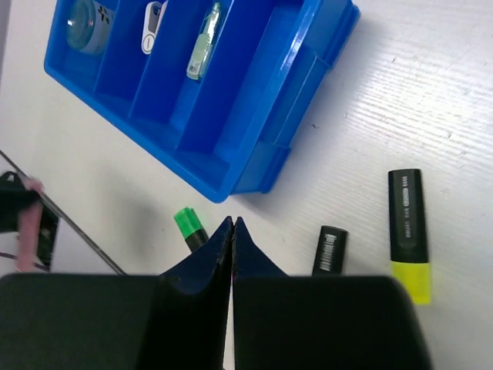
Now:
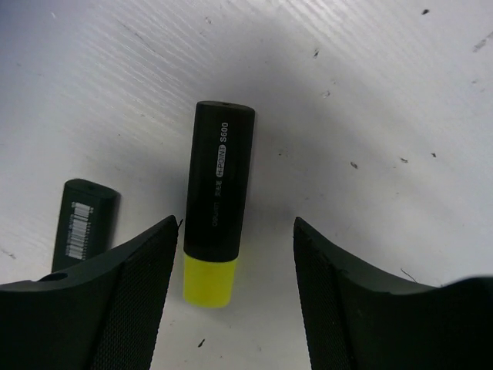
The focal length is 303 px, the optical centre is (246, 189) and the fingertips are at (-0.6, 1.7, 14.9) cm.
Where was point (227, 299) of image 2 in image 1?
[427, 298]
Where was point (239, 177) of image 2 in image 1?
[419, 205]
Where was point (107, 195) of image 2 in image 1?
[343, 230]
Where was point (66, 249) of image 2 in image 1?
[320, 264]
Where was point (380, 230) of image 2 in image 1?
out of view
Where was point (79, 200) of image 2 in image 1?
[329, 233]
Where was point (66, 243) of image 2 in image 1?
[320, 260]
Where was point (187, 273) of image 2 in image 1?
[395, 273]
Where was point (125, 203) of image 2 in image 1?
[351, 237]
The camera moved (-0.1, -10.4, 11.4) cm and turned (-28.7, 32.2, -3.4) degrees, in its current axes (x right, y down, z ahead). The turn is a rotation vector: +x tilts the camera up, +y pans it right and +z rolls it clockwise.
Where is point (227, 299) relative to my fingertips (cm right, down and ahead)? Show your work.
Same point in image 1: (427, 298)
Lens distortion: small
Without the rotation = (427, 298) rotated by (28.7, -32.2, 3.4) degrees = (232, 138)
Disparity in y = 138 - 299 = -161 px
Pixels from centre = 138 - 189 = -51 px
Depth = (focal length × move down - pixels from centre × move ahead) / disparity = (303 × (-10.4) - (-51) × 11.4) / (-161) = (-3151.2 - (-581.4)) / (-161) = -2569.8 / (-161) = 16.0 cm
Right of the camera = (x - centre x) × depth / focal length = (227 - 246) × 16.0 / 303 = -1.0 cm
Down from the camera = (y - centre y) × depth / focal length = (299 - 189) × 16.0 / 303 = 5.8 cm
From the fingertips = (right, down, depth) - fingertips = (-1.0, 5.8, 16.0) - (-0.6, 1.7, 14.9) = (-0.4, 4.1, 1.1) cm
Between the fingers? no
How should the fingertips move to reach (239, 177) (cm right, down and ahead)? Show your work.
Same point in image 1: (419, 205)
Lens distortion: small
Without the rotation = (419, 205) rotated by (28.7, -32.2, 3.4) degrees = (240, 54)
Disparity in y = 54 - 177 = -123 px
Pixels from centre = 54 - 189 = -135 px
Depth = (focal length × move down - pixels from centre × move ahead) / disparity = (303 × (-10.4) - (-135) × 11.4) / (-123) = (-3151.2 - (-1539)) / (-123) = -1612.2 / (-123) = 13.1 cm
Right of the camera = (x - centre x) × depth / focal length = (239 - 246) × 13.1 / 303 = -0.3 cm
Down from the camera = (y - centre y) × depth / focal length = (177 - 189) × 13.1 / 303 = -0.5 cm
From the fingertips = (right, down, depth) - fingertips = (-0.3, -0.5, 13.1) - (-0.6, 1.7, 14.9) = (0.3, -2.2, -1.8) cm
Between the fingers? no
